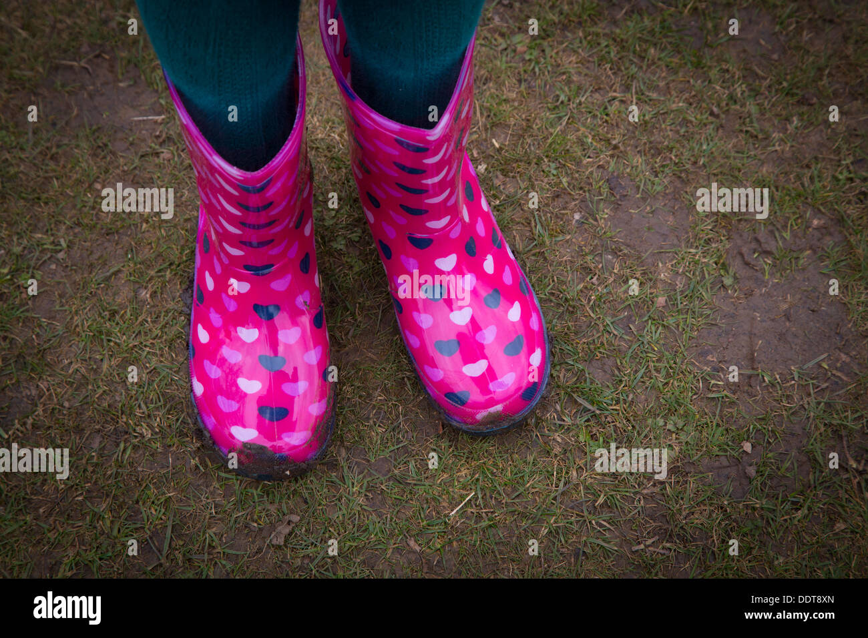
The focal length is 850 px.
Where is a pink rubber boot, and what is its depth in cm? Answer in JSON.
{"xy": [260, 307], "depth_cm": 46.1}
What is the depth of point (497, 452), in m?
0.505
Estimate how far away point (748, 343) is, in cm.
53.2
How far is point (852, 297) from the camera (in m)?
0.540
